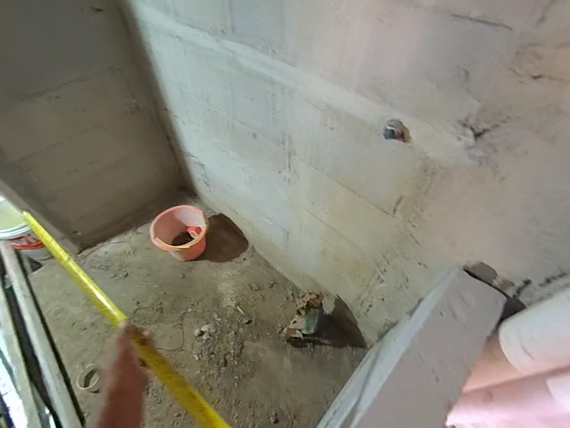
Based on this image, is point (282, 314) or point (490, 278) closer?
point (490, 278)

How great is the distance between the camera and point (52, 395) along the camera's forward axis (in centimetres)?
112.2

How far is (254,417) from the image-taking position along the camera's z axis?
3.522 ft

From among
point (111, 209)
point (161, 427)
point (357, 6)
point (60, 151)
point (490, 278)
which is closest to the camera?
point (357, 6)

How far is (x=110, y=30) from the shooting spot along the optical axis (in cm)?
113.2

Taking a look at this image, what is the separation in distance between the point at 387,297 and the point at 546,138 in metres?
0.62

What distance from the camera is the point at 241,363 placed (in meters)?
1.19

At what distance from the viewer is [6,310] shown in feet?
4.19

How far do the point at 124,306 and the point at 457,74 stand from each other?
5.074 ft

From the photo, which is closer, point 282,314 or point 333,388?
point 333,388

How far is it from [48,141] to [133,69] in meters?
0.48

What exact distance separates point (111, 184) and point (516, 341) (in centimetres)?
172.7

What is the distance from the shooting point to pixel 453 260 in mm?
604

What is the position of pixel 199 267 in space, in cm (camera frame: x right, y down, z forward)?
(-47.0, 29.0, 149.4)

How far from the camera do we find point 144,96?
1347 mm

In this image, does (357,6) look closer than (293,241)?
Yes

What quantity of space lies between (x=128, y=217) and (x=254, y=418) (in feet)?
4.20

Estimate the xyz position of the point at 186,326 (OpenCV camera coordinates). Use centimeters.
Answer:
(-46.5, 53.2, 129.2)

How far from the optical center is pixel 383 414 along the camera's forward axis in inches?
16.90

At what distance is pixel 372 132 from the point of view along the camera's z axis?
1.884 feet

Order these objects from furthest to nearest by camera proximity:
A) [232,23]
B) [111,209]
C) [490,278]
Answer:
[111,209], [232,23], [490,278]

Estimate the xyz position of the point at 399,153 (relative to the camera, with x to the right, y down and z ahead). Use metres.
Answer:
(0.234, -0.123, 0.557)

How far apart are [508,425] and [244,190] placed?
119.6cm
